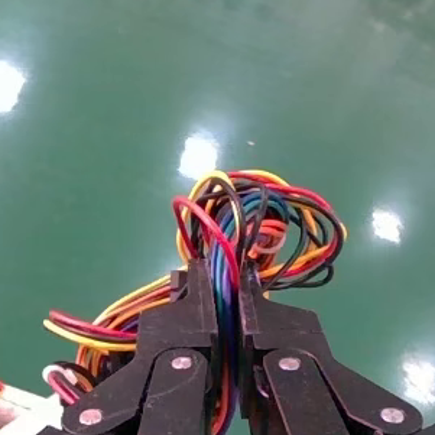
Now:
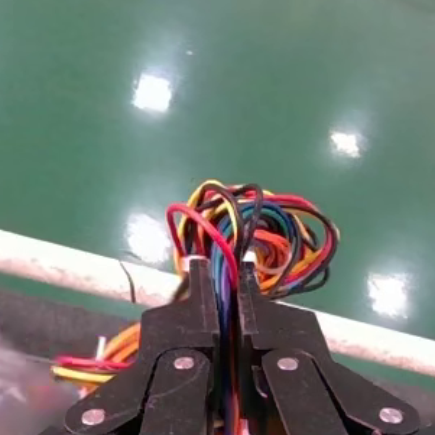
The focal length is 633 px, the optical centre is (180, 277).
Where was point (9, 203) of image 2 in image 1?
[66, 284]
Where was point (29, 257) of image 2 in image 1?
out of view
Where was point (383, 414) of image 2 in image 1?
on the gripper
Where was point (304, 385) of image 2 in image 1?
on the gripper
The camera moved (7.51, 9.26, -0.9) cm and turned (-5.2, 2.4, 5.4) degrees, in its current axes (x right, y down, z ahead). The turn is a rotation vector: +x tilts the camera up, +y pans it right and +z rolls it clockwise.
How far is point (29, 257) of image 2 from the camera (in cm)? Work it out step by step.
Match in image 1: out of view, so can't triangulate
Depth by eye ≈ 41.8 cm
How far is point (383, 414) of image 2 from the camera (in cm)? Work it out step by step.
Match in image 1: it moves with the camera, so can't triangulate
Depth by eye ≈ 10.4 cm
